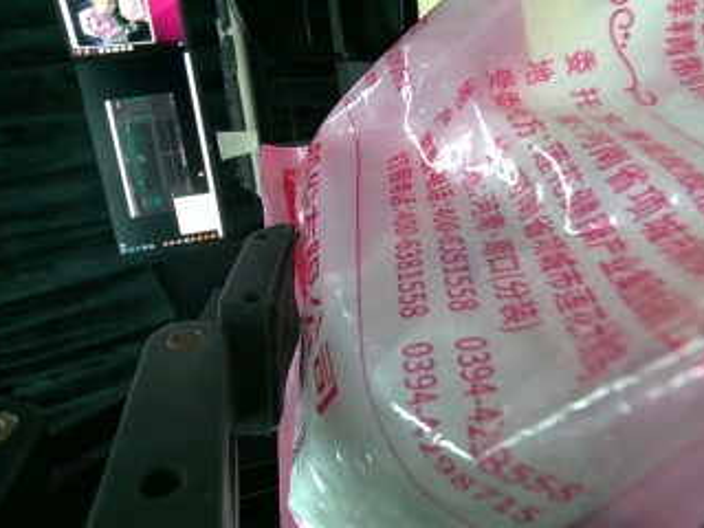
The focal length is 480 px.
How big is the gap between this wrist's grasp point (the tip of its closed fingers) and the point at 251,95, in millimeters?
1460

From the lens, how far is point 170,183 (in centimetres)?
202.5

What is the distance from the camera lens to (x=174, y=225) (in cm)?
208.1

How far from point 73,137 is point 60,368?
124.1 centimetres

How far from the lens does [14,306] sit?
2.411m

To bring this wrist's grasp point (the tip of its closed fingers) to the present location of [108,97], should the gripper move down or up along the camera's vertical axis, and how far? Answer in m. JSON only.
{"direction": "up", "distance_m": 0.678}

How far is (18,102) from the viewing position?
2.174 m

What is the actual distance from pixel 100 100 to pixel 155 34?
1.141 feet

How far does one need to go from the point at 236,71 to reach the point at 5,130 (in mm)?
1437

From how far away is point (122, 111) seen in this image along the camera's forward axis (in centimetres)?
192.1

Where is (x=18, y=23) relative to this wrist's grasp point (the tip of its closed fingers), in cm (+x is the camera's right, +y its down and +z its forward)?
(-150.5, -108.6, 197.1)

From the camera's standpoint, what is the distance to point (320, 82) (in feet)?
7.753

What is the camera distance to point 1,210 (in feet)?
7.487

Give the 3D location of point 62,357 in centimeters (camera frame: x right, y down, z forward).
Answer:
(-157.2, 50.8, 252.9)

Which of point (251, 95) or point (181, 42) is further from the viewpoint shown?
point (181, 42)

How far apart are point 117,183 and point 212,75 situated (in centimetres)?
60.7

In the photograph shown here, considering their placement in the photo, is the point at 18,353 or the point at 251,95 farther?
the point at 18,353

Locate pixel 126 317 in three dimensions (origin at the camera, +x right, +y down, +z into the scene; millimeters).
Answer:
(-1225, 293, 2548)

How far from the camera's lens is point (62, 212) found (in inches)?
92.39

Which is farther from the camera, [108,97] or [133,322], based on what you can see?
[133,322]

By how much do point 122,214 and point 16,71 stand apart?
2.875 feet

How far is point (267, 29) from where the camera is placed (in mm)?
1391

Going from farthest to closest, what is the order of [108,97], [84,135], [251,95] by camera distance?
[84,135] > [108,97] > [251,95]

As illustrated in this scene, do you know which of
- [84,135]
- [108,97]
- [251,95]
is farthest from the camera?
[84,135]

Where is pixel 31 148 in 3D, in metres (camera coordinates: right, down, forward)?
(-1.545, -0.558, 2.240)

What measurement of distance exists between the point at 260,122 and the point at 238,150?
191mm
